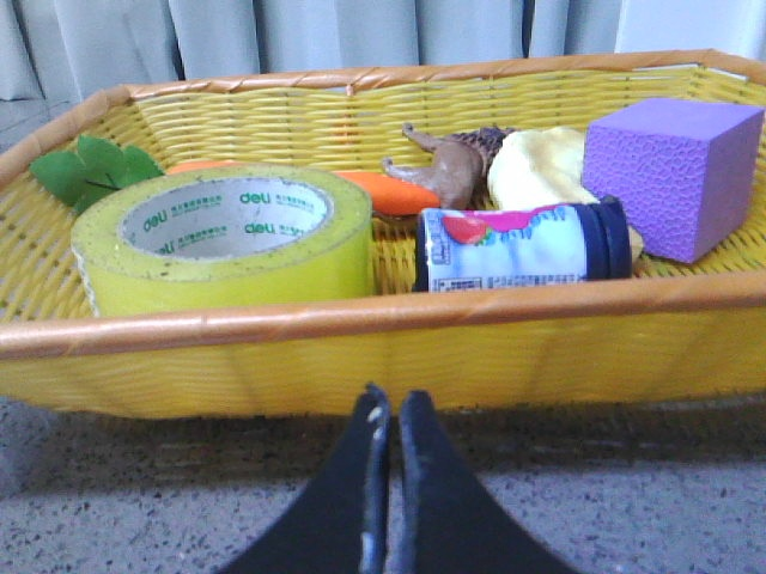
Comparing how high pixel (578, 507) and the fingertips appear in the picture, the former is lower.
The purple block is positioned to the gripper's right.
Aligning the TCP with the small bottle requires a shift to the right.
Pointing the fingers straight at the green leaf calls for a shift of 5.7 in left and 0.6 in up.
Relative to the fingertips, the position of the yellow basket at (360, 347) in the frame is higher.
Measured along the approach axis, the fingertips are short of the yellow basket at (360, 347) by 1.6 in.
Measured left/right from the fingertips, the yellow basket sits 0.3 in left.
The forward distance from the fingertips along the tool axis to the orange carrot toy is 8.1 in.
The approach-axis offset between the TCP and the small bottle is 4.4 in.
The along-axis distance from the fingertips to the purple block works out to 6.4 in.
